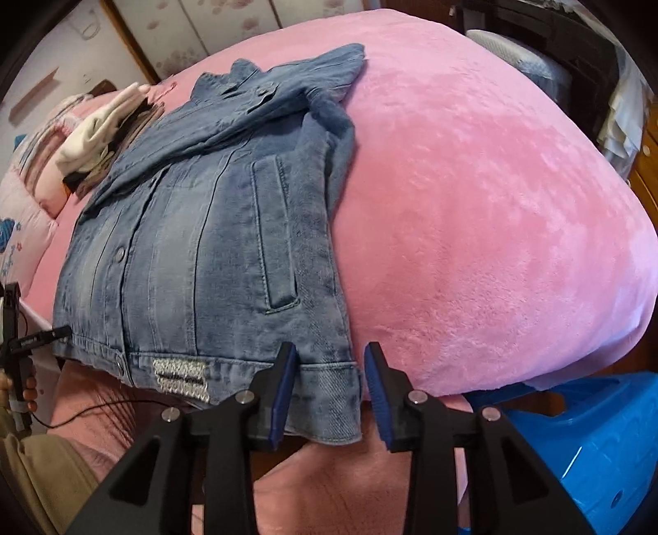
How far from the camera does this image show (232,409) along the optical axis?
0.070m

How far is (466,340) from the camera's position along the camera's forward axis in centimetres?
12.7

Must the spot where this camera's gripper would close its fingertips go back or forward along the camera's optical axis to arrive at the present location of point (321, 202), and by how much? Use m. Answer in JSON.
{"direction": "forward", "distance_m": 0.032}

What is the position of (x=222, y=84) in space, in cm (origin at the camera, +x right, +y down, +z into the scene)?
(-21.4, -39.7, 35.1)

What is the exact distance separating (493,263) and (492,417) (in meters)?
0.093

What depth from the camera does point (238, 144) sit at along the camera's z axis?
0.224m

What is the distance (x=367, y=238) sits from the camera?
5.93 inches

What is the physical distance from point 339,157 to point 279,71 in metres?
0.317

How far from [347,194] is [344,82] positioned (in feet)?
0.566

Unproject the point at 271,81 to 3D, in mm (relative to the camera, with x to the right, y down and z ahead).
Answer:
(-93, -321, 298)

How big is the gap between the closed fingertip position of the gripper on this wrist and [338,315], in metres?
0.020

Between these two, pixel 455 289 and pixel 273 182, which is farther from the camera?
pixel 273 182

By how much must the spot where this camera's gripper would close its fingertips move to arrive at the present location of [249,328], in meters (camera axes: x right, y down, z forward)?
(-0.050, -0.008, 0.019)

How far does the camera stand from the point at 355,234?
0.154m

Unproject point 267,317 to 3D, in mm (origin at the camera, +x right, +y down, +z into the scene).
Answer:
(-36, 21, 145)

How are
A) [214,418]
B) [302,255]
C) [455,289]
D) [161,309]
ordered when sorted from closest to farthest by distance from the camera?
1. [214,418]
2. [455,289]
3. [302,255]
4. [161,309]

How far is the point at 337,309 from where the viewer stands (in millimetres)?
134

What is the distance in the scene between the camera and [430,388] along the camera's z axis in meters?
0.138

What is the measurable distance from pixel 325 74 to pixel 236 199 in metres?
0.210

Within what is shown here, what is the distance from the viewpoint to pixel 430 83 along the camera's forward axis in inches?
8.24

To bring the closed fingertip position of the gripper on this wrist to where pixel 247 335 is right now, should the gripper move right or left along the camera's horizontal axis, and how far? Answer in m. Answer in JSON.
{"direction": "left", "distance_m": 0.052}

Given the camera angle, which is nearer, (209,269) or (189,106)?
(209,269)

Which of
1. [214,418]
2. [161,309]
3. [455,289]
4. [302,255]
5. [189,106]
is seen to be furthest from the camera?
[189,106]

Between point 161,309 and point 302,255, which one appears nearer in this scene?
point 302,255

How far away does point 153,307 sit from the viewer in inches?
7.02

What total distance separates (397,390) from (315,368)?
0.052m

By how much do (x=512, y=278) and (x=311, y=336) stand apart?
0.120 m
